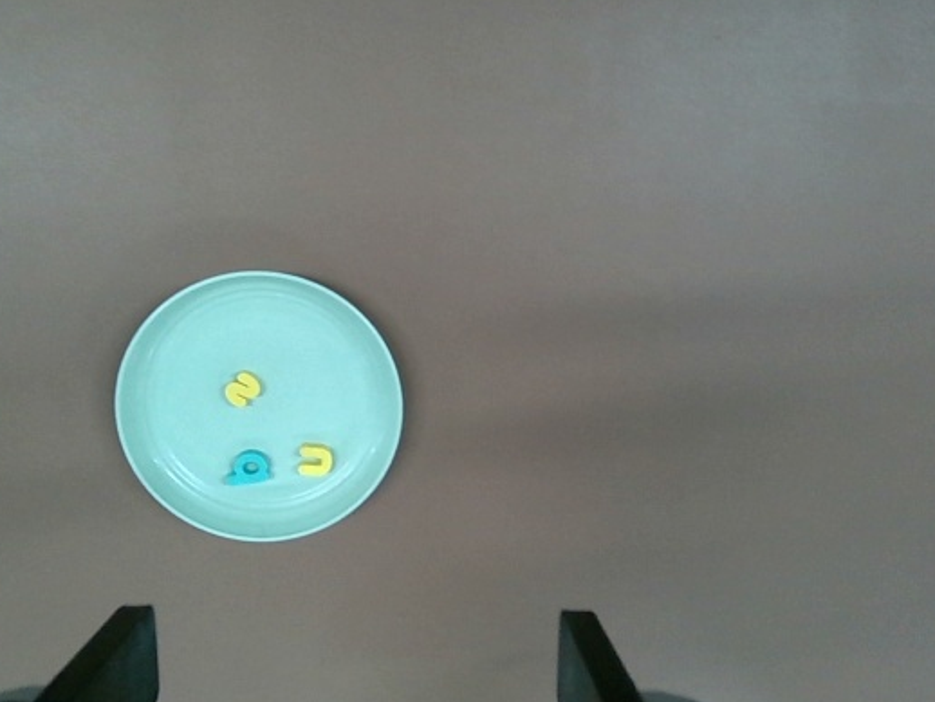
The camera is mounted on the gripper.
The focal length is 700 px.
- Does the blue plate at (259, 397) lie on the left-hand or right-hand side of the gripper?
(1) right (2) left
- (2) left
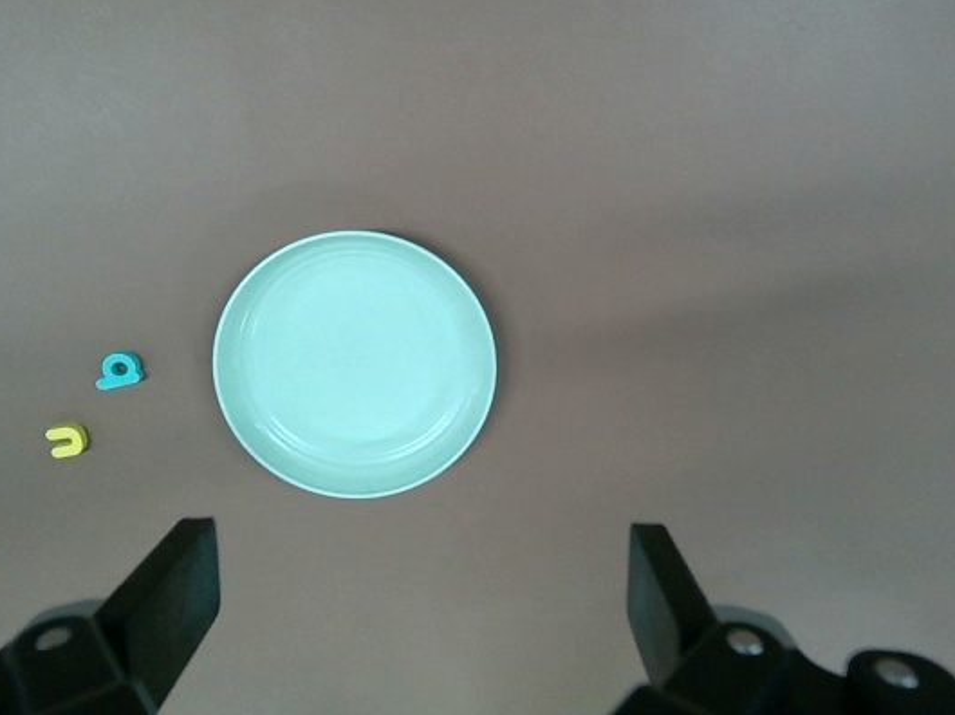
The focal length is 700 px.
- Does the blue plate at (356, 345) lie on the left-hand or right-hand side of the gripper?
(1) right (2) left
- (2) left
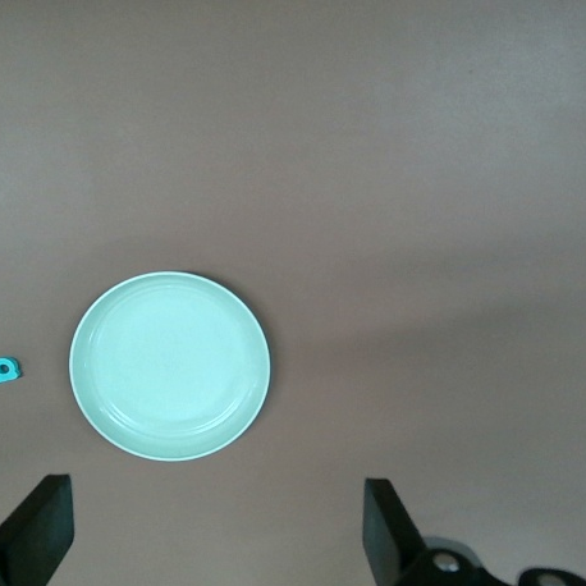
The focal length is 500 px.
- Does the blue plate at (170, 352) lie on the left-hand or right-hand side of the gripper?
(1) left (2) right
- (1) left
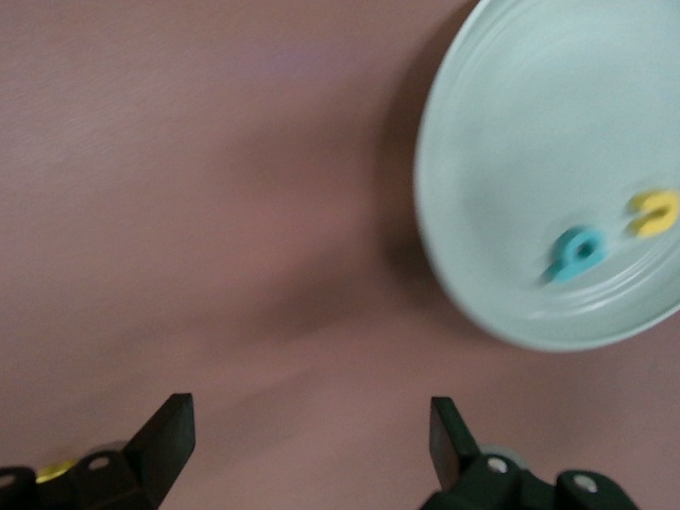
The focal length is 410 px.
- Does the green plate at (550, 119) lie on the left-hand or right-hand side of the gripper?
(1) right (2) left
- (1) right
